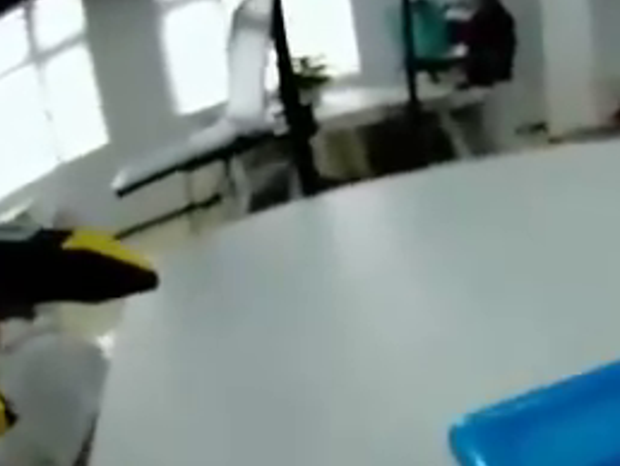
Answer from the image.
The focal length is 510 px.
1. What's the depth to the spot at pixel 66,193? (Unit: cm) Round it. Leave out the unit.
394
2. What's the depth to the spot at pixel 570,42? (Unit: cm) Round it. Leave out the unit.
332
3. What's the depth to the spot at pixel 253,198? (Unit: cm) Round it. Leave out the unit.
219
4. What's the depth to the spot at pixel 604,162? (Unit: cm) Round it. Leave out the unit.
69
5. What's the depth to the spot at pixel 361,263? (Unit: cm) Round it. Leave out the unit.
48
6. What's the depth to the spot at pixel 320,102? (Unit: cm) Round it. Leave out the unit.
294
